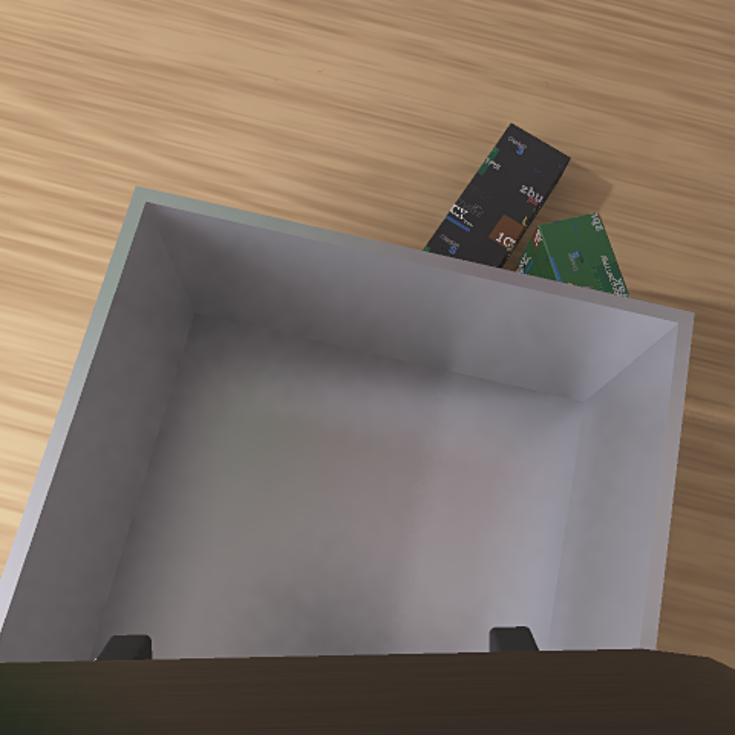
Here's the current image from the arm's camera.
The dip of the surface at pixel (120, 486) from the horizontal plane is 90 degrees.
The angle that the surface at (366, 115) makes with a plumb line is 90 degrees.
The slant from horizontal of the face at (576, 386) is 90 degrees.
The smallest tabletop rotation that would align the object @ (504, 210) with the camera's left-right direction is 57 degrees.
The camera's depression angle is 73 degrees.
